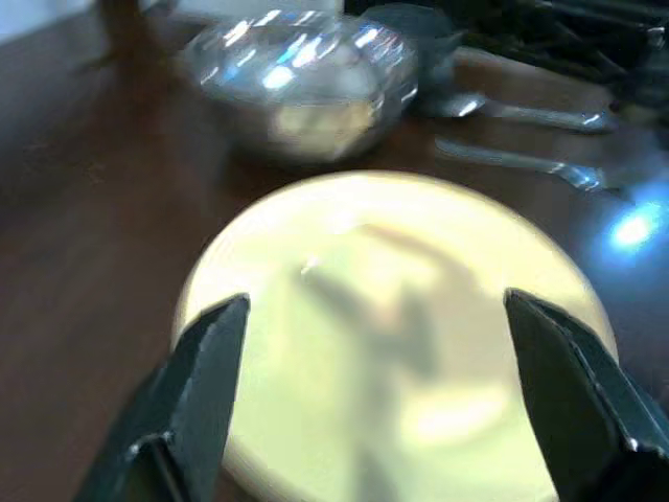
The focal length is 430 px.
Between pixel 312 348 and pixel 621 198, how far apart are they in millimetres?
270

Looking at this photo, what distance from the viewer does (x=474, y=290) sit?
9.05 inches

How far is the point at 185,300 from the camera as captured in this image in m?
0.214

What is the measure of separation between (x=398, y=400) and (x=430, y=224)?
0.114 meters

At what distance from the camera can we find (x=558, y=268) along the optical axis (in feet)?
0.778

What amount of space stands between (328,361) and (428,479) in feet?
0.210

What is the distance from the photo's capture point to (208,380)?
0.080 m

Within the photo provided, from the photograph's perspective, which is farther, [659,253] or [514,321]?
[659,253]

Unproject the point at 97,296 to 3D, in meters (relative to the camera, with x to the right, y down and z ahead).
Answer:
(-0.129, 0.025, 0.229)

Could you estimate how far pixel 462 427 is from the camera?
17.4 centimetres

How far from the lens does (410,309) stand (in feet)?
0.725

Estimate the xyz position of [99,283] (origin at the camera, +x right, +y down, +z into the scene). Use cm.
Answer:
(-13.1, 1.8, 23.4)

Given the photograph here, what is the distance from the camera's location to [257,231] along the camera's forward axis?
240 millimetres

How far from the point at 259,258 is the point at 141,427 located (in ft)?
0.553

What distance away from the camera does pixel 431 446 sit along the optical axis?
0.168 meters

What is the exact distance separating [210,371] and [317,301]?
0.140 metres

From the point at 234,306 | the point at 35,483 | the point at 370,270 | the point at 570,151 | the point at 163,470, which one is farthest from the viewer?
the point at 570,151

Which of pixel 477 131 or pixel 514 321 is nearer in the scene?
pixel 514 321

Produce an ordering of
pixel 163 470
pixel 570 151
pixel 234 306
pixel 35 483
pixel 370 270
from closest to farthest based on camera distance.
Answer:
pixel 163 470 < pixel 234 306 < pixel 35 483 < pixel 370 270 < pixel 570 151

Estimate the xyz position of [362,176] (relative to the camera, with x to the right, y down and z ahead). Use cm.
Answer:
(1.7, -4.9, 27.6)

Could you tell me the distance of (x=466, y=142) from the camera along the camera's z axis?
35.6cm

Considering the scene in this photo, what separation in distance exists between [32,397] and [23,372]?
0.052ft
